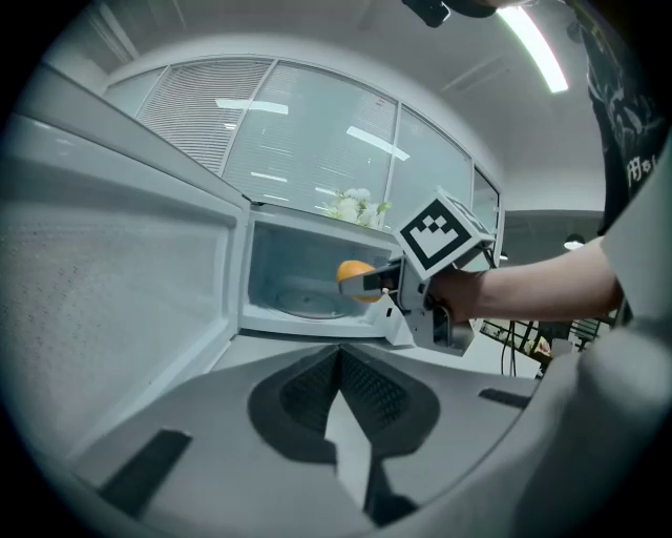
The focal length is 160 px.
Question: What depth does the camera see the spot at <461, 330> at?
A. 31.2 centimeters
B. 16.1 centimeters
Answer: B.

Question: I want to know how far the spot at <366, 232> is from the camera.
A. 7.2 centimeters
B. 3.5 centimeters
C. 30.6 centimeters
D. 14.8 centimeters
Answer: C.

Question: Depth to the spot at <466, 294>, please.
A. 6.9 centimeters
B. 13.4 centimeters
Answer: B.

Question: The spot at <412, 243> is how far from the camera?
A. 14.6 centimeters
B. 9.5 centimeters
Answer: A.

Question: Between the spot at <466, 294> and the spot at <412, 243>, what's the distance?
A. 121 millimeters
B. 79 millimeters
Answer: B.

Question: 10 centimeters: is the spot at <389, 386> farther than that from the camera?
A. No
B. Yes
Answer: A.

